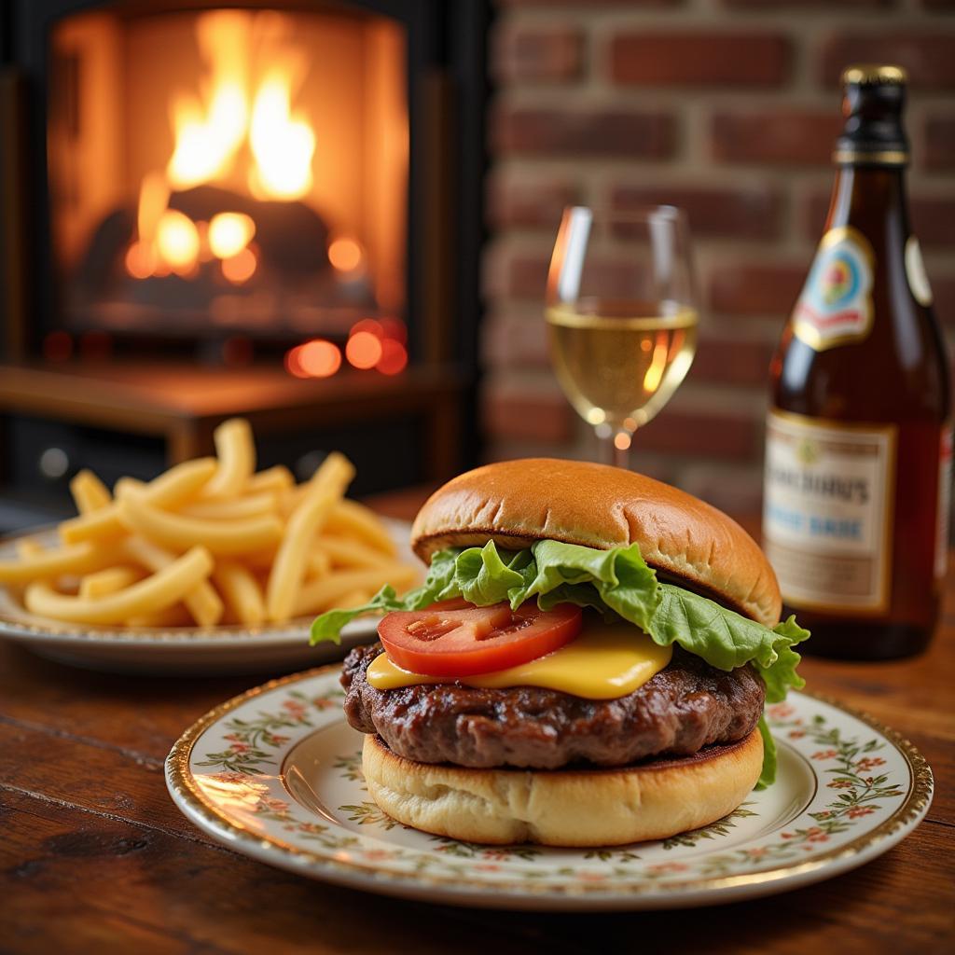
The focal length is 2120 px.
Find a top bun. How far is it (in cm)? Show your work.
Position in the image: (601, 526)
Endpoints: (435, 491), (767, 560)
Apparent size = sqrt((767 - 435)**2 + (560 - 491)**2) = 339 px
Real size ~ 10.0 cm
Depth = focal length * real size / apparent size = 2120 * 10.0 / 339 = 62.5 cm
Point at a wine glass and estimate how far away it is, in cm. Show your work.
Position in the image: (622, 316)
Endpoints: (615, 463), (628, 211)
Apparent size = sqrt((628 - 615)**2 + (463 - 211)**2) = 252 px
Real size ~ 10.5 cm
Depth = focal length * real size / apparent size = 2120 * 10.5 / 252 = 88.3 cm
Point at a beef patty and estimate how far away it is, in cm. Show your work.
Position in the image: (554, 718)
Endpoints: (348, 718), (760, 712)
Apparent size = sqrt((760 - 348)**2 + (718 - 712)**2) = 412 px
Real size ~ 11.3 cm
Depth = focal length * real size / apparent size = 2120 * 11.3 / 412 = 58.1 cm
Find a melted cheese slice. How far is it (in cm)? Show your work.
Position in the image: (564, 667)
Endpoints: (369, 681), (671, 655)
Apparent size = sqrt((671 - 369)**2 + (681 - 655)**2) = 303 px
Real size ~ 8.4 cm
Depth = focal length * real size / apparent size = 2120 * 8.4 / 303 = 58.8 cm
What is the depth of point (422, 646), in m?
0.595
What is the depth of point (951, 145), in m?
1.173
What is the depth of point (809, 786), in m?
0.629
